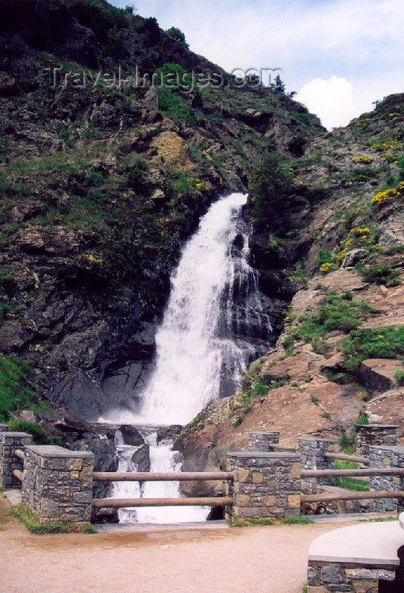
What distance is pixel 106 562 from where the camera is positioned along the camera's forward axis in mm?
6902

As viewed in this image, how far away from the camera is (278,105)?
7556 centimetres

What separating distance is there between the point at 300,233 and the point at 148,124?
17.3 meters

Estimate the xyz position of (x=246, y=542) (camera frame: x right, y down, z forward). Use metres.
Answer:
(0.72, 4.03, 8.30)

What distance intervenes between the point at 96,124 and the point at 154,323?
20.2 m

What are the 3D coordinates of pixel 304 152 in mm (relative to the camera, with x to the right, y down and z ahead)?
(10722, -15057, 53031)

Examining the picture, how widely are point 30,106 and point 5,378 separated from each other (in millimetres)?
27176

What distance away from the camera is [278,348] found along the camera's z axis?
24.9 metres

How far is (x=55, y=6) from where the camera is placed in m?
45.0

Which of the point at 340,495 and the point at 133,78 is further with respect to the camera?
the point at 133,78

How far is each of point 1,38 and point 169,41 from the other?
1197 inches

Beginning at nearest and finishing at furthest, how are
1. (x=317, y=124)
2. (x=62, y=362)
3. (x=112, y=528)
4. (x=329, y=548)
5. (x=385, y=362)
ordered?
1. (x=329, y=548)
2. (x=112, y=528)
3. (x=385, y=362)
4. (x=62, y=362)
5. (x=317, y=124)

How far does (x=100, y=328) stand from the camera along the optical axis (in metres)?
29.0

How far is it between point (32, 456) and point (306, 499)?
533 cm

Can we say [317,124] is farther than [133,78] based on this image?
Yes

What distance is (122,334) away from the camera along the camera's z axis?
29.8 m

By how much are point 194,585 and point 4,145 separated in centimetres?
3656

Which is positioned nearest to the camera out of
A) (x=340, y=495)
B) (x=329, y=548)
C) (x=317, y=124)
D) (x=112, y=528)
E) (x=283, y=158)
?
(x=329, y=548)

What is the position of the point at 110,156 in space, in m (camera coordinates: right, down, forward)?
(-6.87, -10.48, 38.09)

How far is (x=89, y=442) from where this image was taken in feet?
62.1

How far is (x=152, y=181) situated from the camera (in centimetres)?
3778

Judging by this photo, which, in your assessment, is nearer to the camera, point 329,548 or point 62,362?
point 329,548

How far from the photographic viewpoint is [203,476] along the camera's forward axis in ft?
31.3
